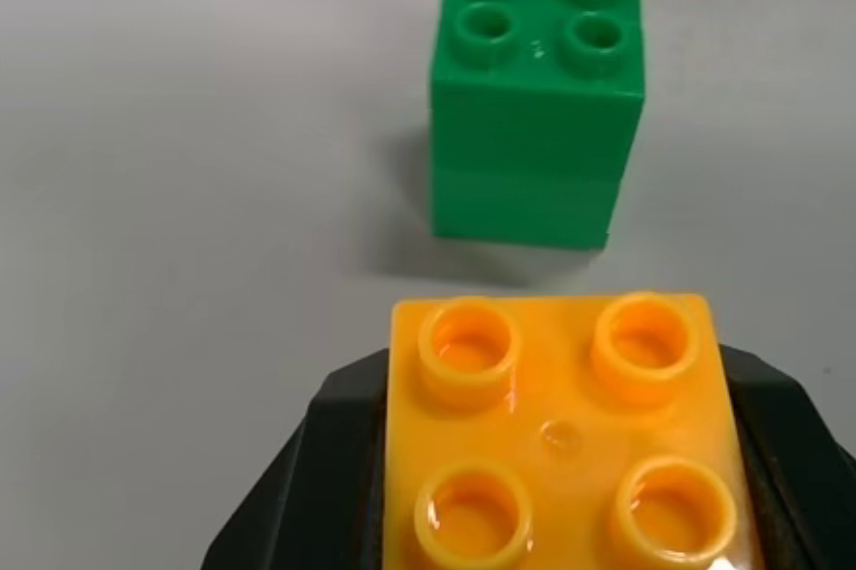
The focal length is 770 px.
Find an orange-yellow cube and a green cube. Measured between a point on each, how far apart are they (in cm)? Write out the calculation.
Orange-yellow cube: pixel (570, 545), depth ≈ 6.9 cm
Green cube: pixel (535, 69), depth ≈ 11.4 cm
Gap in the image plane ≈ 5.7 cm
Depth gap = 11.4 - 6.9 = 4.5 cm
Total distance = √(gap in the image plane² + depth gap²) = √(5.7² + 4.5²) = 7.3 cm
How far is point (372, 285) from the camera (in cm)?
13.2
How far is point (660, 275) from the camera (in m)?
0.135
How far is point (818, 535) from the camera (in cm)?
6.2
